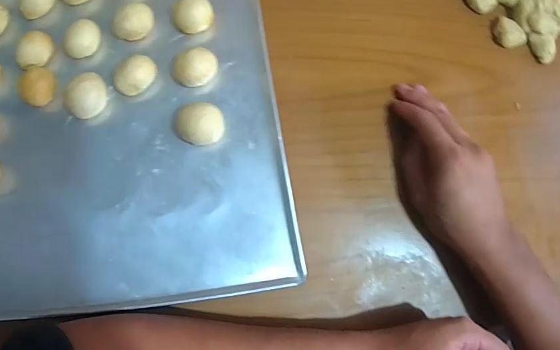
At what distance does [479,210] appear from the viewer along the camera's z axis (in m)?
0.320

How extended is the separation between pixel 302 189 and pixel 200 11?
0.606 ft

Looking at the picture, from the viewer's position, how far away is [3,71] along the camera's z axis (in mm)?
334

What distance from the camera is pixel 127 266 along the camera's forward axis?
0.321 metres

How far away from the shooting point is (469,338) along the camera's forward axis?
0.283 m

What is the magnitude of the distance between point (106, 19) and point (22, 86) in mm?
105

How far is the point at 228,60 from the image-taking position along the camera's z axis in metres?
0.358

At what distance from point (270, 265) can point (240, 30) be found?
0.683 feet

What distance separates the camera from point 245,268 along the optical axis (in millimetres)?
326

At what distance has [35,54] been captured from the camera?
31.9 centimetres

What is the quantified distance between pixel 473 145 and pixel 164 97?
0.900 feet

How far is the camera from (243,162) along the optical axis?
343mm

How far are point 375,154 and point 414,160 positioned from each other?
37 millimetres

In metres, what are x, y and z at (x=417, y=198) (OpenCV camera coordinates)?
(0.124, 0.022, 0.359)

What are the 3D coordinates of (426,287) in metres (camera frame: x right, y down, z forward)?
(0.139, 0.109, 0.367)

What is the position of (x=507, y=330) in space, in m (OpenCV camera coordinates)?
(0.222, 0.157, 0.344)

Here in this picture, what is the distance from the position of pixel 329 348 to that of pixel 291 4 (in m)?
0.320

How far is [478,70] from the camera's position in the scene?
1.339 feet
